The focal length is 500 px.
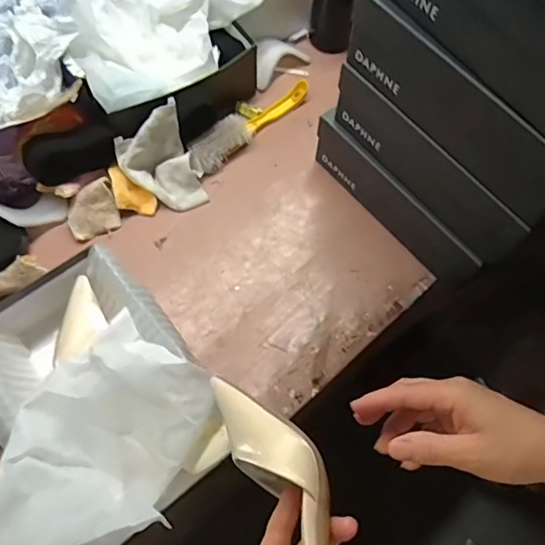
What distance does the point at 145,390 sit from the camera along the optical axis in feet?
1.593

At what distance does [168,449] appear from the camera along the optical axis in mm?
499

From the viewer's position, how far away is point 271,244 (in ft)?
2.332

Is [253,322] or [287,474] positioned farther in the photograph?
[253,322]

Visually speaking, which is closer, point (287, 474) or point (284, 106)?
point (287, 474)

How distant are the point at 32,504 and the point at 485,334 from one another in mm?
851

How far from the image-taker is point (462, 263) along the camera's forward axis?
2.071 ft

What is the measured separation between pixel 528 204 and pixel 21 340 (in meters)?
0.599

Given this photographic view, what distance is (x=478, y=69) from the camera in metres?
0.454

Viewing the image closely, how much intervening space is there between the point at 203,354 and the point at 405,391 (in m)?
0.326

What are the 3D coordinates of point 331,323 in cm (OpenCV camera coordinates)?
(7.8, 6.7, 65.7)

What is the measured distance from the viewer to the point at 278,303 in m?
0.671

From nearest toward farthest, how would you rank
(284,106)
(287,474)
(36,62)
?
(287,474) < (36,62) < (284,106)

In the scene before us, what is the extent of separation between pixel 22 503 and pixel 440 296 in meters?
0.805

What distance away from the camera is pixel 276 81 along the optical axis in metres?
0.825

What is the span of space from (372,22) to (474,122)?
0.156 m

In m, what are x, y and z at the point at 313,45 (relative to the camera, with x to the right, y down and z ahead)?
(0.070, -0.391, 0.857)

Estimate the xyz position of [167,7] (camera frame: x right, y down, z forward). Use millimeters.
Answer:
(-153, -386, 726)

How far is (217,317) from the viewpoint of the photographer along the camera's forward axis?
65.9 cm

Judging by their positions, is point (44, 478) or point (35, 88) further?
point (35, 88)

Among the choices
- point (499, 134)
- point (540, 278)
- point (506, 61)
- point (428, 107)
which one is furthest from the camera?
point (540, 278)

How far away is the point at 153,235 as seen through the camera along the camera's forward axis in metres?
0.709

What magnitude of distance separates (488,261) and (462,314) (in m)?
0.435
